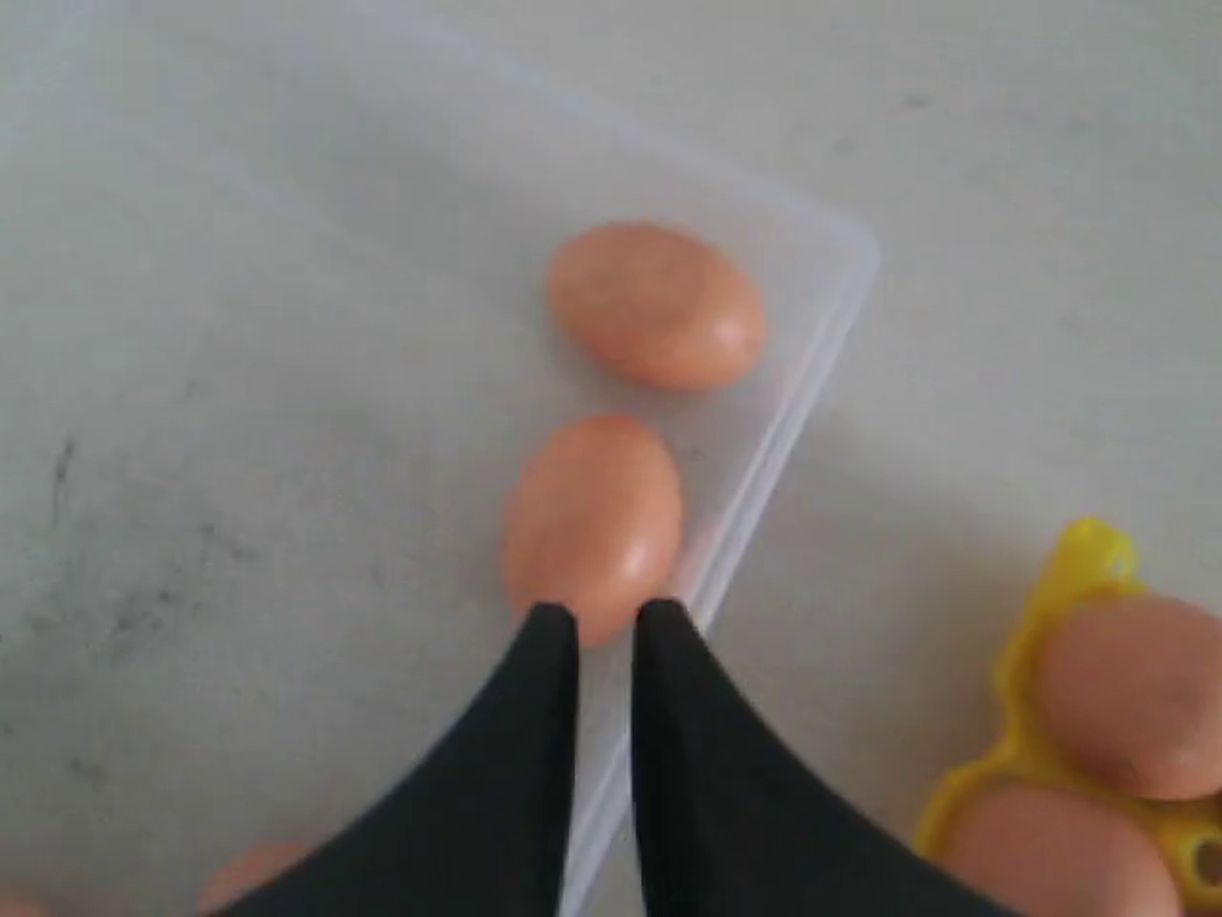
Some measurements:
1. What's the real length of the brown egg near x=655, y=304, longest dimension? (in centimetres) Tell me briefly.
Looks like 5.7 centimeters.
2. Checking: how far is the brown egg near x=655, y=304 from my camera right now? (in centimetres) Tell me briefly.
Approximately 22.1 centimeters.
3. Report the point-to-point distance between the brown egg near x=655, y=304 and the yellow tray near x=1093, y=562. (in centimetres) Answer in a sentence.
The distance is about 12.1 centimeters.
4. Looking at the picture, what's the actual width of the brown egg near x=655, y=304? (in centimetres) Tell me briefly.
Just about 3.7 centimeters.
